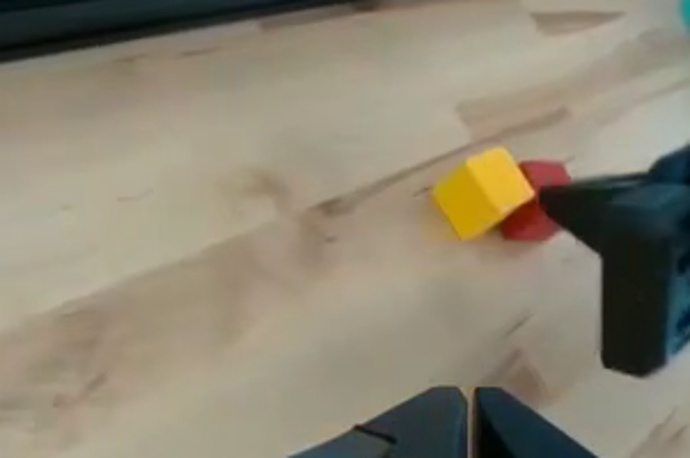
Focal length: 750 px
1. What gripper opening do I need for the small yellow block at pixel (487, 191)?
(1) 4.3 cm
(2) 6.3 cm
(1) 4.3 cm
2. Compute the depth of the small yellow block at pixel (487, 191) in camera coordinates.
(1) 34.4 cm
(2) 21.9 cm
(1) 34.4 cm
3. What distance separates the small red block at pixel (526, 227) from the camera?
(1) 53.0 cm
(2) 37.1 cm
(2) 37.1 cm
